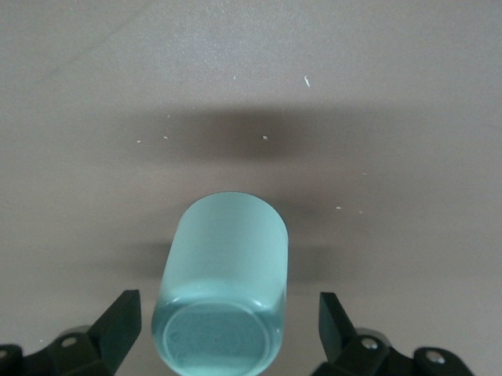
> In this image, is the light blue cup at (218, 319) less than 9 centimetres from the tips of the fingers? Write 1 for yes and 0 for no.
1
